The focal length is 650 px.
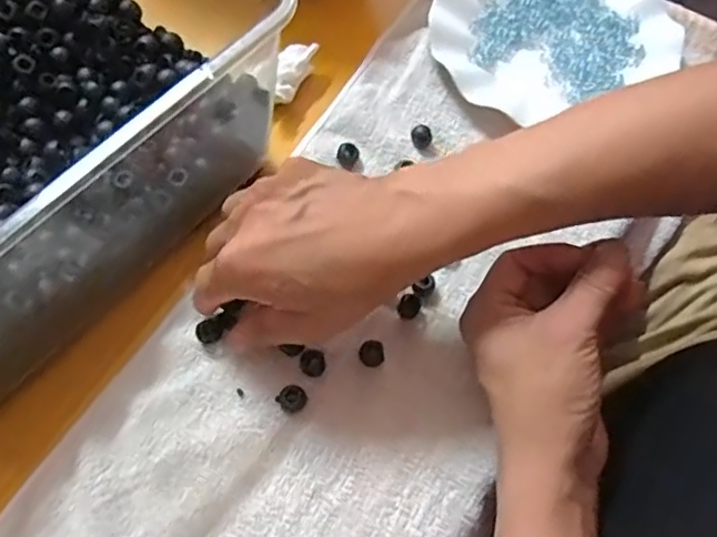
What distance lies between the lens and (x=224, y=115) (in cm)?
44.8

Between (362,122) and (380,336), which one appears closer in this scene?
(380,336)

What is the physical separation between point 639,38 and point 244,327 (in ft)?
1.211

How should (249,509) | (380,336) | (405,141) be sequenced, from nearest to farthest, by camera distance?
(249,509), (380,336), (405,141)

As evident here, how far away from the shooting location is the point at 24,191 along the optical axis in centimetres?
38.3

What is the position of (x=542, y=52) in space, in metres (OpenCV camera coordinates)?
(0.139, -0.164, 0.492)

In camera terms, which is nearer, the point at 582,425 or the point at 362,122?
the point at 582,425

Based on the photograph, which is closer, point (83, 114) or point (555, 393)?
point (555, 393)

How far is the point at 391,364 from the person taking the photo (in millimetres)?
388

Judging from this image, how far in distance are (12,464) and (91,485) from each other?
0.164 feet

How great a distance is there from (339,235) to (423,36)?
236 mm

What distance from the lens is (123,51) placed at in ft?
1.431

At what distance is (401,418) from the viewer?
1.228 feet

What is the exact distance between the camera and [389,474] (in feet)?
1.188

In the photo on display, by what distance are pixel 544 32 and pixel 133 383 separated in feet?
1.275

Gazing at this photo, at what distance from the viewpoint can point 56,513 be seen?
1.144 feet

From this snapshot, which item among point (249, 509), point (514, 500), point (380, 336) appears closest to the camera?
point (514, 500)

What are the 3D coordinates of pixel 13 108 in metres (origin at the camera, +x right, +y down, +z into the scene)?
(-0.220, -0.102, 0.414)

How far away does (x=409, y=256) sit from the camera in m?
0.317

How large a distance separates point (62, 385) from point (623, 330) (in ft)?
1.250

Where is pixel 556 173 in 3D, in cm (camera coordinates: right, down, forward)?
(9.7, -4.6, 31.7)

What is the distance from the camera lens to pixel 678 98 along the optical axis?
0.316 meters

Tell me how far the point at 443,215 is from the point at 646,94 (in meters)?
0.121
